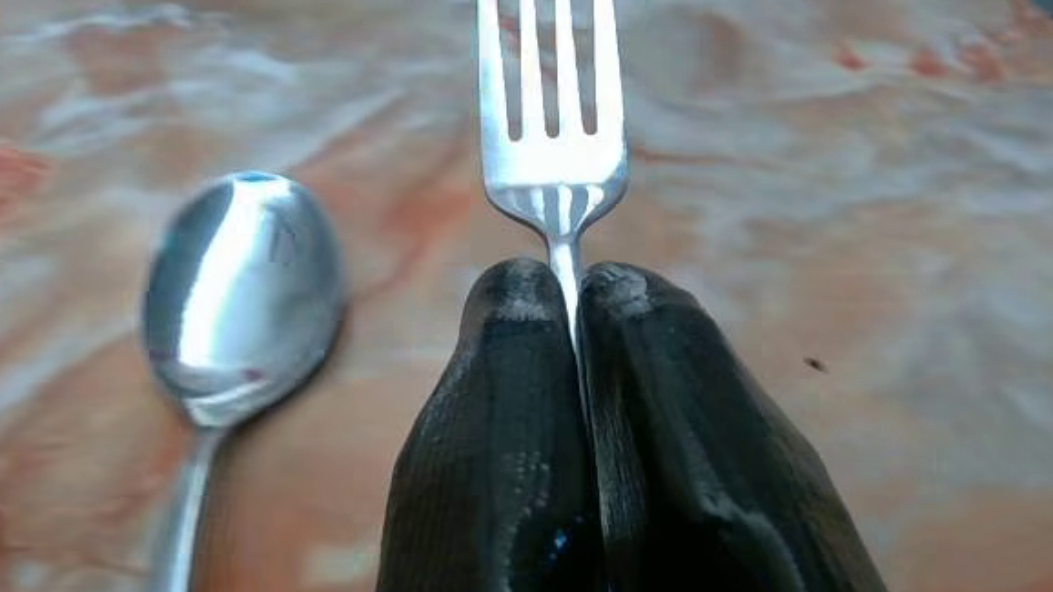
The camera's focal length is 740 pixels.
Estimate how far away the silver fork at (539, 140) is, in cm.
14.0
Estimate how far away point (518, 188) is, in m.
0.133
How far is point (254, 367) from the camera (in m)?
0.141
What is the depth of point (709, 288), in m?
0.157
